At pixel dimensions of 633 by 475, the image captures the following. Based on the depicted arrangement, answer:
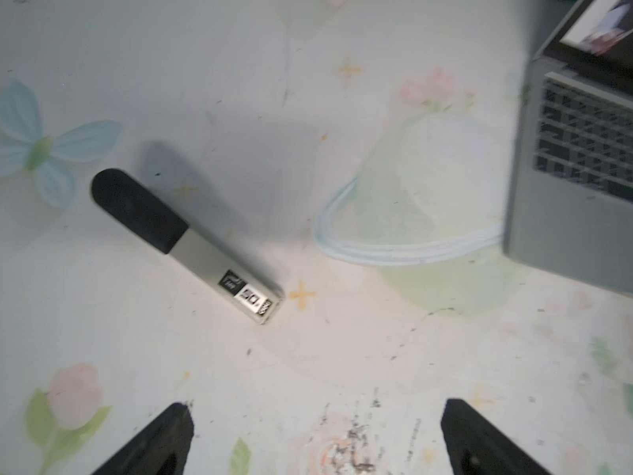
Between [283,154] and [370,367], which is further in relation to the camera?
[283,154]

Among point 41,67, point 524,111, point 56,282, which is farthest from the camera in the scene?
point 524,111

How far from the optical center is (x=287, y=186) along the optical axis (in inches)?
9.90

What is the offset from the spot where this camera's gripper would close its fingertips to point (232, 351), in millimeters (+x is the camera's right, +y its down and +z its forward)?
(-71, 34, 127)

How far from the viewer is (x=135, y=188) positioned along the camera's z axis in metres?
0.179

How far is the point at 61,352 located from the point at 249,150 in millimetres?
218

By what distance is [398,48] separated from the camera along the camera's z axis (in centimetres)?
29.2

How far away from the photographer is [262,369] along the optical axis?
219 millimetres

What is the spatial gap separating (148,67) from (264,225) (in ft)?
0.584

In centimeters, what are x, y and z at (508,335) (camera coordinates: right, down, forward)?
(17.9, 8.6, 24.3)

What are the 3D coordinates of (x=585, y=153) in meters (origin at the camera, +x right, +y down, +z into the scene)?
(0.284, -0.082, 0.285)

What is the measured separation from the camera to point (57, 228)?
0.731 ft

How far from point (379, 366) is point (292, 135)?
8.50 inches

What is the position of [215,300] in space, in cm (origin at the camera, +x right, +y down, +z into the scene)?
(-8.7, 5.1, 22.5)

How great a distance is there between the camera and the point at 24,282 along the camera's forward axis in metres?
0.213

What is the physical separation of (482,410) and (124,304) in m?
0.322

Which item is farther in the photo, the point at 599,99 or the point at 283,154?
the point at 599,99

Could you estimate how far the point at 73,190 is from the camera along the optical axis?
9.06 inches

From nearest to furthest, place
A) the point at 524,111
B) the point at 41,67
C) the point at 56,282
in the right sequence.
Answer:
the point at 56,282 → the point at 41,67 → the point at 524,111

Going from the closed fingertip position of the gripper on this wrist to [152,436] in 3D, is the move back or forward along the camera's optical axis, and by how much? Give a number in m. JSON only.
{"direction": "back", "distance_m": 0.020}

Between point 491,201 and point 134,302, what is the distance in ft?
1.115

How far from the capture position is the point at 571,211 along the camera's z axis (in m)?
0.269

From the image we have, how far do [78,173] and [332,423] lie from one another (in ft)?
0.972

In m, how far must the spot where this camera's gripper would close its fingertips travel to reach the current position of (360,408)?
0.158

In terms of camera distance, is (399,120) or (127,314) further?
(399,120)

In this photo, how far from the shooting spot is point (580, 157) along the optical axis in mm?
284

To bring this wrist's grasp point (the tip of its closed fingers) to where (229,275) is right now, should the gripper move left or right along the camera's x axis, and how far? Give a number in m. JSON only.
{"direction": "left", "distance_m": 0.063}
